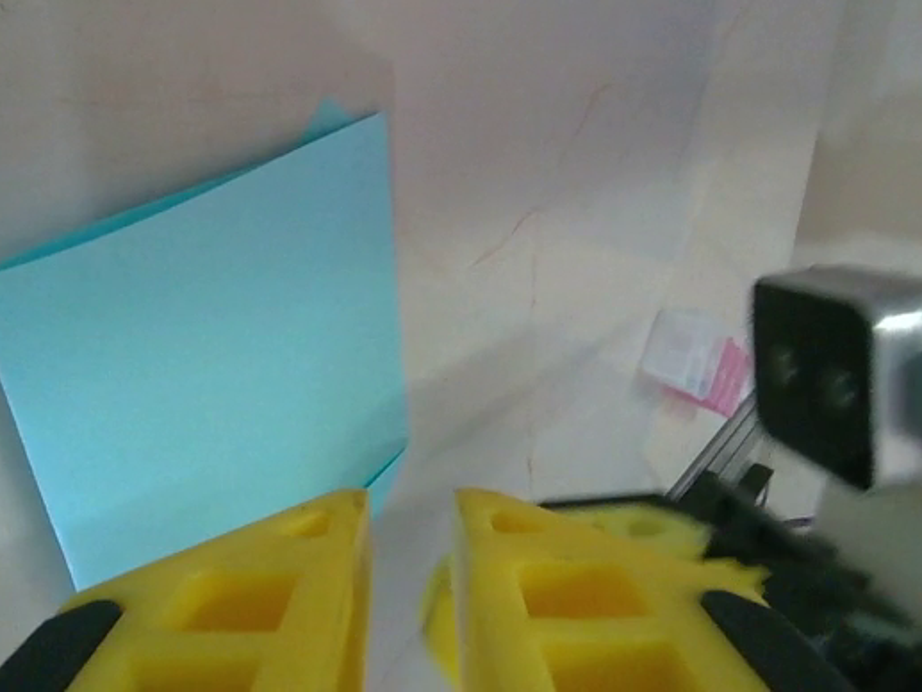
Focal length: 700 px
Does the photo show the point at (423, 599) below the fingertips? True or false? True
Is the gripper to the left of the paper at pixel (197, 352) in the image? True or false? False
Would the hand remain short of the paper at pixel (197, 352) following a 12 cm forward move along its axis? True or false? False
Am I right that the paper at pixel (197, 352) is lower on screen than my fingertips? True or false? False
